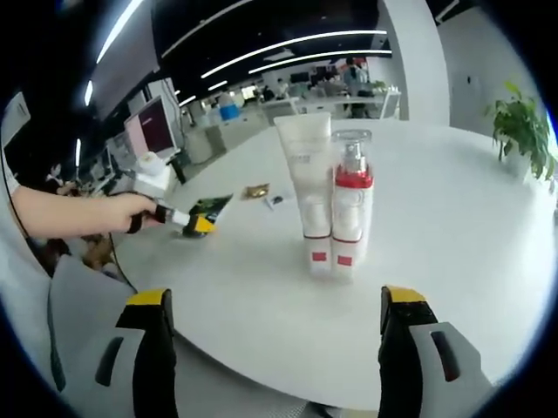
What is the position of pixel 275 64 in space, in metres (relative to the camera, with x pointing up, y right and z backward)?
(4.034, -0.002, -3.984)

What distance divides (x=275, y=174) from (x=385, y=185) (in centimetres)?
29.7

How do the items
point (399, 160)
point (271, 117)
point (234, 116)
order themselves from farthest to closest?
point (234, 116)
point (271, 117)
point (399, 160)

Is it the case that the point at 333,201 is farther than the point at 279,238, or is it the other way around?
the point at 279,238

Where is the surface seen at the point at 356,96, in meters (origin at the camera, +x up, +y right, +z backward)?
(1.901, 1.340, -2.456)

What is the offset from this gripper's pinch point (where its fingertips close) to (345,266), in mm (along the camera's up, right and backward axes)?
(-7, 64, -56)

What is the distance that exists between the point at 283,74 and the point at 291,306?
18.152 ft

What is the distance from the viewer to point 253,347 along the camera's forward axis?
0.547ft

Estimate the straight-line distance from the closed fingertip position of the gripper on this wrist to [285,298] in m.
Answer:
0.104

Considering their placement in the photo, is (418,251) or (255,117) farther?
(255,117)

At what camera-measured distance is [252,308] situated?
211mm

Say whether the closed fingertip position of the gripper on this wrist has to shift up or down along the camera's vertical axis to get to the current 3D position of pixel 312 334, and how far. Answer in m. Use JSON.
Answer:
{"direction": "down", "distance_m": 0.083}

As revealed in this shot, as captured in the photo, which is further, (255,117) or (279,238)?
(255,117)

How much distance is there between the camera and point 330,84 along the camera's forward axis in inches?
137.81

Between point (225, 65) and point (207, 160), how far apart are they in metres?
3.005

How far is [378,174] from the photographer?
39.2cm

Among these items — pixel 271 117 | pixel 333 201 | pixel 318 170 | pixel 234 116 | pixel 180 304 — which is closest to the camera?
pixel 333 201

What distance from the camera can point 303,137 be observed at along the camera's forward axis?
0.172m

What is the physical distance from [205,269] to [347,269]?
0.224m

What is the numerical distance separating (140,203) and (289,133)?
259 mm

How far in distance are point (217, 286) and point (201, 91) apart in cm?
561.9

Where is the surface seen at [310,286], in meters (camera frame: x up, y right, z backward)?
(-0.099, 0.044, -0.219)

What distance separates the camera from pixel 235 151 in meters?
0.870

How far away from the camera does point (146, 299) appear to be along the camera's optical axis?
7.6 centimetres

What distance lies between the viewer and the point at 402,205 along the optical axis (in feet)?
0.945

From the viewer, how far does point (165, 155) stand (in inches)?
23.41

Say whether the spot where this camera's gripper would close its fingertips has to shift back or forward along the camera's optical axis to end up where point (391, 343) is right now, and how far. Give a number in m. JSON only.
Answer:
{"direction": "back", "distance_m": 0.074}
